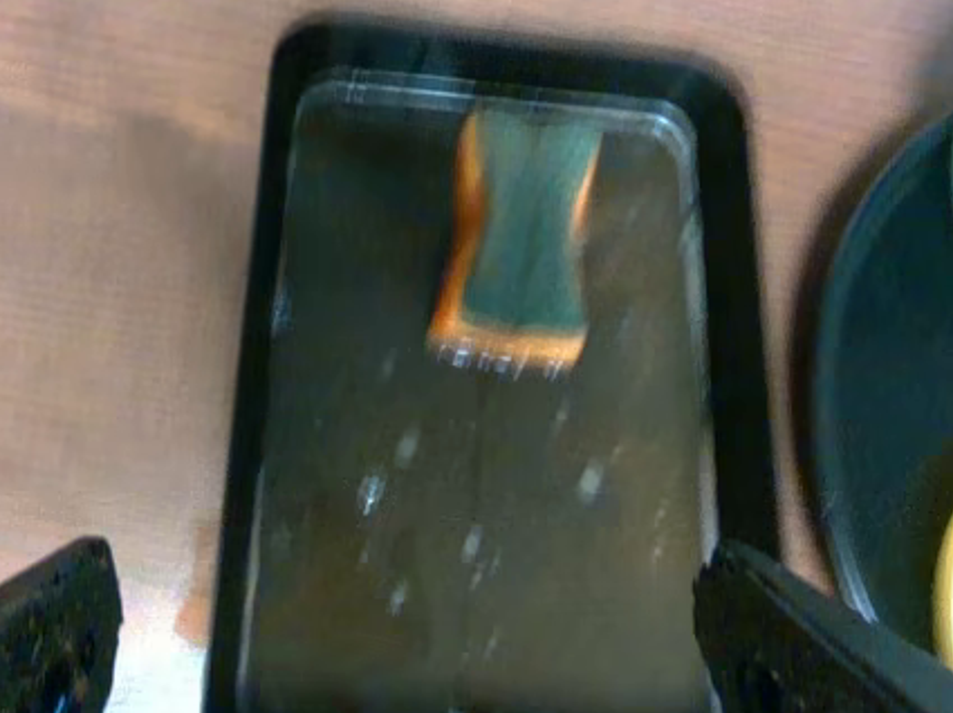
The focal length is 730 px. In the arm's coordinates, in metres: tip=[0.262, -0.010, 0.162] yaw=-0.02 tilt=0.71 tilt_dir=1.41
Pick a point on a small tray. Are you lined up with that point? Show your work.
Small tray: pixel (933, 380)
Going straight down, the gripper lands at: (347, 530)
Offset right in the picture ~ 0.244 m
Offset up in the picture ~ 0.062 m
Picture right, in the arm's axes = (cos(yaw), sin(yaw)) = (cos(-0.02), sin(-0.02)) = (1.000, -0.020)
Picture up, in the arm's axes = (-sin(yaw), cos(yaw)) = (0.020, 1.000)
Move = offset right * picture right + offset up * picture up = 0.244 * (1.000, -0.020) + 0.062 * (0.020, 1.000) = (0.245, 0.057) m
New position = tip + move = (0.262, -0.010) + (0.245, 0.057) = (0.507, 0.047) m
Length of the move = sqrt(0.245**2 + 0.057**2) = 0.252 m
Lined up (within 0.02 m)? 0.252 >= 0.02, so no
